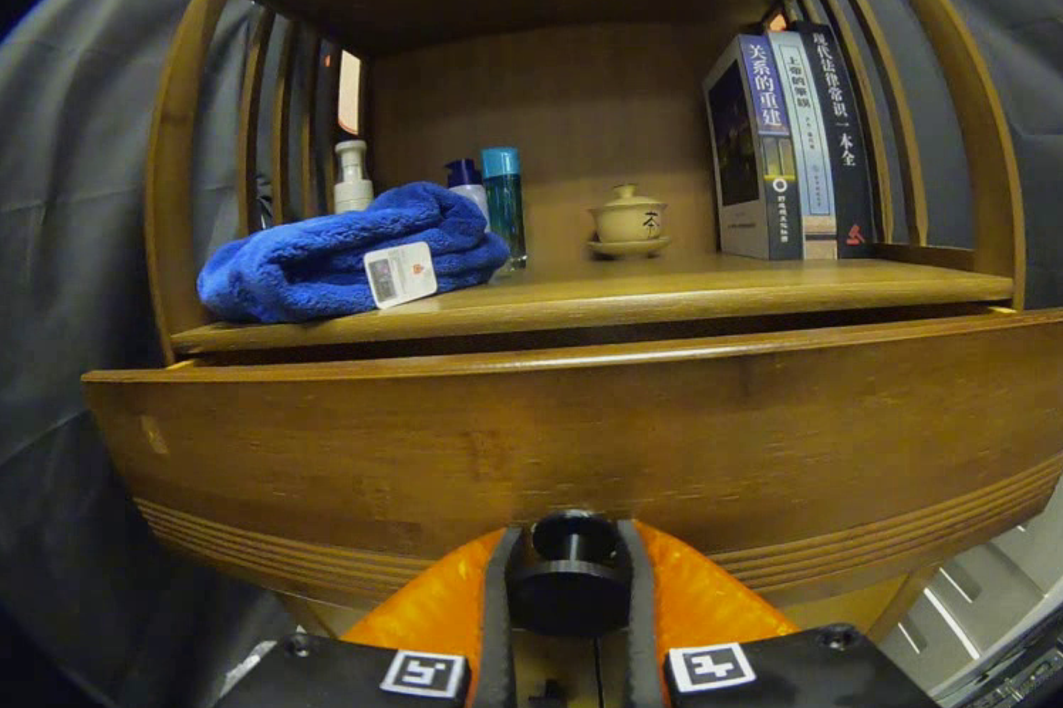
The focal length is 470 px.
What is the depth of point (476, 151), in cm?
54.6
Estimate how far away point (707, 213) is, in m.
0.553
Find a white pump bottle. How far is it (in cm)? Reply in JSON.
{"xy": [351, 177], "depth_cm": 45.3}
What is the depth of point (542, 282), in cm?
32.5
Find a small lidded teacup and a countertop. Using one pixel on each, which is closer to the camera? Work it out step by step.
Small lidded teacup: pixel (628, 219), depth ≈ 46.8 cm
Countertop: pixel (613, 300), depth ≈ 21.7 cm
Compare the depths: 21.7 < 46.8
Closer: countertop
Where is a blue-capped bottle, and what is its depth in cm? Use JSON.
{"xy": [502, 201], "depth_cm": 46.3}
